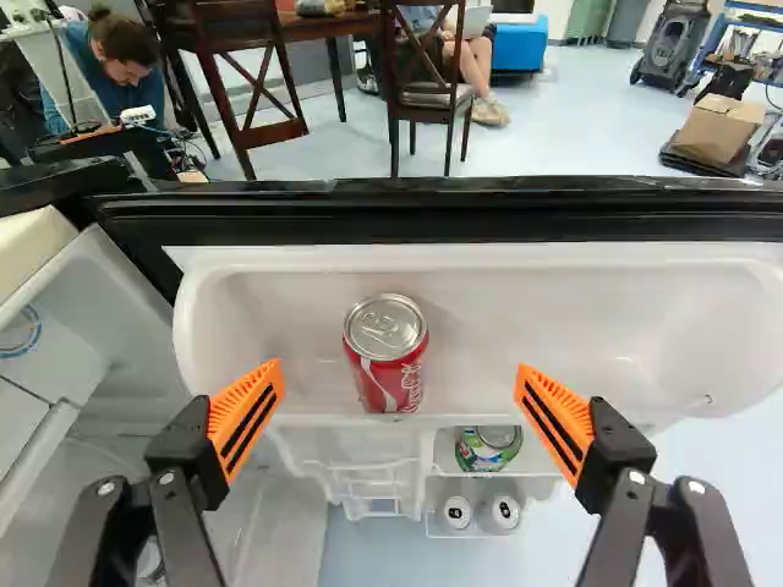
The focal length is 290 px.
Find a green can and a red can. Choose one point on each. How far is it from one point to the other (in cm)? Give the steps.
Green can: pixel (485, 446), depth: about 31.7 cm
Red can: pixel (384, 333), depth: about 18.6 cm
Offset in the image plane: about 16.9 cm
Depth offset = 31.7 - 18.6 = 13.1 cm
Total distance = sqrt(offset in the image plane^2 + depth offset^2) = sqrt(16.9^2 + 13.1^2) = 21.4 cm
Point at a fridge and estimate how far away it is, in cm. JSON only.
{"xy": [634, 287], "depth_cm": 21.0}
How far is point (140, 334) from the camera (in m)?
0.241
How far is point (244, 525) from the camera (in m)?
0.524
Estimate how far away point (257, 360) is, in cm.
23.3
